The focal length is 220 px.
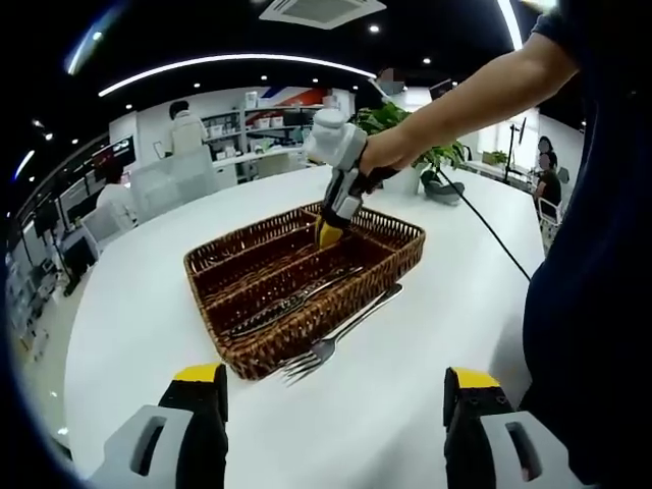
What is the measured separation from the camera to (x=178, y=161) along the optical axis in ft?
2.40

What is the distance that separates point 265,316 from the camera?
0.28 m

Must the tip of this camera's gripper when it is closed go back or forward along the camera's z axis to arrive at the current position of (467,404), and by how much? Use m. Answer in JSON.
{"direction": "back", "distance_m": 0.063}

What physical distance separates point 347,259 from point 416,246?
12.4 cm

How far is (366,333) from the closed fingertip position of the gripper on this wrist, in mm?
158

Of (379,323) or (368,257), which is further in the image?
(368,257)

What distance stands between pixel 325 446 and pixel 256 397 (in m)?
0.09

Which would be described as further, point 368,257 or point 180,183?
point 180,183

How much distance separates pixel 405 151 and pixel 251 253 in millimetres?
288

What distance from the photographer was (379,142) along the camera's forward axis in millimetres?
254

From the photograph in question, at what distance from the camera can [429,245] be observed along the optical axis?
519 millimetres

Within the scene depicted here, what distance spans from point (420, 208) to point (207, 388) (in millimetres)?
779

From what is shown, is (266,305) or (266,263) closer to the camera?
(266,305)

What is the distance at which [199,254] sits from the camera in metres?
0.33

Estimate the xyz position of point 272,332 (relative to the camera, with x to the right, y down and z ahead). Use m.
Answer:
(-0.065, 0.068, 0.199)

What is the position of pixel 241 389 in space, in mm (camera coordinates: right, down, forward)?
(-103, 135, 186)

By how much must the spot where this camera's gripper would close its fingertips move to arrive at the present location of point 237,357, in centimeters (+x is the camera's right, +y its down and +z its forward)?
(-9.3, 3.8, 5.1)

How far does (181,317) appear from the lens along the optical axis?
0.26m

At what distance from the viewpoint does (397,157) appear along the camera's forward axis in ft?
0.86

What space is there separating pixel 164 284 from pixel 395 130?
489mm

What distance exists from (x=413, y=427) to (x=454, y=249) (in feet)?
1.53

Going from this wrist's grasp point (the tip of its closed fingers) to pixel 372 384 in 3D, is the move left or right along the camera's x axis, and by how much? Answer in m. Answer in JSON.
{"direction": "right", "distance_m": 0.040}

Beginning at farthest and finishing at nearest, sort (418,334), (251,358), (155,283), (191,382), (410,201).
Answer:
(410,201)
(155,283)
(418,334)
(251,358)
(191,382)

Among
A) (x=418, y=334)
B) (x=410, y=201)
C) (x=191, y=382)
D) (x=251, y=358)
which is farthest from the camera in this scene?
(x=410, y=201)

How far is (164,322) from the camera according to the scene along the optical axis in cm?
24.7

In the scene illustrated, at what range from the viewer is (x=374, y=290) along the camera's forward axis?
310 mm

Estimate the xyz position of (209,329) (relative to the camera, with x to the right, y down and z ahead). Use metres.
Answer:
(-0.138, 0.071, 0.193)
